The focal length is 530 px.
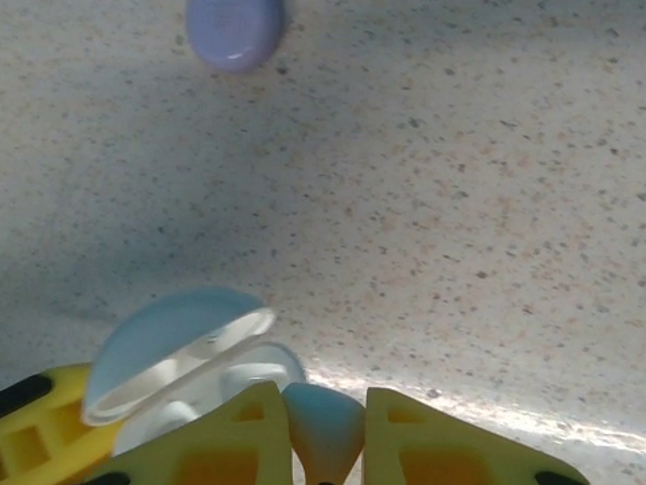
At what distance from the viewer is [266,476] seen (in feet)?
0.210

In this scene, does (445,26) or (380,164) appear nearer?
(445,26)

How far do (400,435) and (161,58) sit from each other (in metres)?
0.264

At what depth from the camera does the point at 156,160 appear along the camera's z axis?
0.295 metres

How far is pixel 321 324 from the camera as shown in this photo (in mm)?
269

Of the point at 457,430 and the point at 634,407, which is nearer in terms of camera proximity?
the point at 457,430

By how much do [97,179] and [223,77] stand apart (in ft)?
0.348

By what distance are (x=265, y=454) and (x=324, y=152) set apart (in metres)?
0.199

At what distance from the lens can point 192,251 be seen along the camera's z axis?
29.4 centimetres

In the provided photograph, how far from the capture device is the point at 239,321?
12.3cm

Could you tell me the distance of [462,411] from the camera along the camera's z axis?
248mm

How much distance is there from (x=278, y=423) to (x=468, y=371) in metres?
0.185

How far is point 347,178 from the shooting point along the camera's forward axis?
25.2 cm

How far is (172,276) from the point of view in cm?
30.2

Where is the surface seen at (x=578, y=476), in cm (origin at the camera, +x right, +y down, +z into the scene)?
(3.1, 2.8, 6.4)

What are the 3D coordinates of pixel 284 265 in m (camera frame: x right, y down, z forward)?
(-0.020, 0.012, 0.273)
